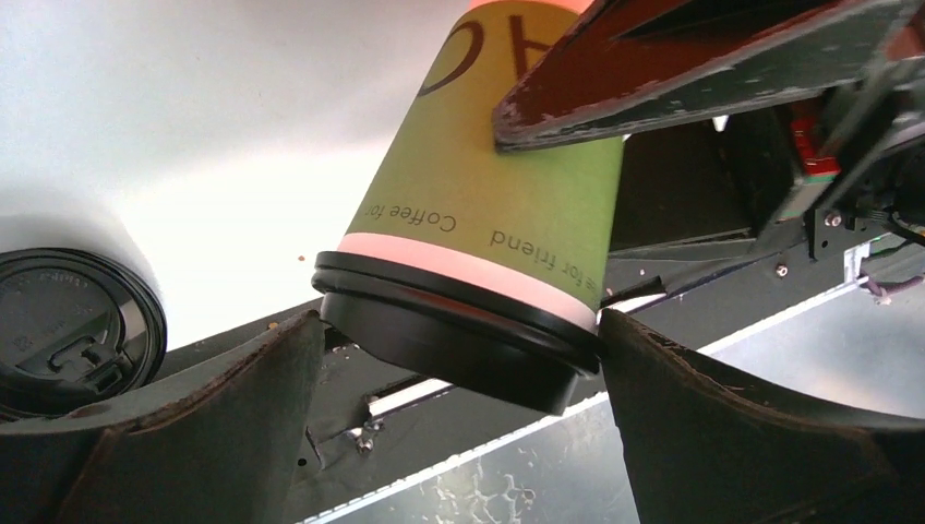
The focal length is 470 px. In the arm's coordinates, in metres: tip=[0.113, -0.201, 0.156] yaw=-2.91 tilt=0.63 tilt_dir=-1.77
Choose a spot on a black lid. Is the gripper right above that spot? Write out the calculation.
Black lid: pixel (82, 316)
Going straight down, the gripper lands at: (460, 319)
Offset right in the picture ≈ -0.162 m
Offset up in the picture ≈ -0.034 m
Picture right, in the arm's axes = (cos(yaw), sin(yaw)) = (cos(-2.91), sin(-2.91)) = (-0.973, -0.230)
Picture up, in the arm's axes = (-sin(yaw), cos(yaw)) = (0.230, -0.973)
Move = offset right · picture right + offset up · picture up = -0.162 · (-0.973, -0.230) + (-0.034) · (0.230, -0.973) = (0.150, 0.070) m
New position = tip + move = (0.113, -0.201) + (0.150, 0.070) = (0.263, -0.131) m
Distance to move = √(0.150² + 0.070²) = 0.166 m
Lined up (within 0.02 m)? 0.166 ≥ 0.02, so no
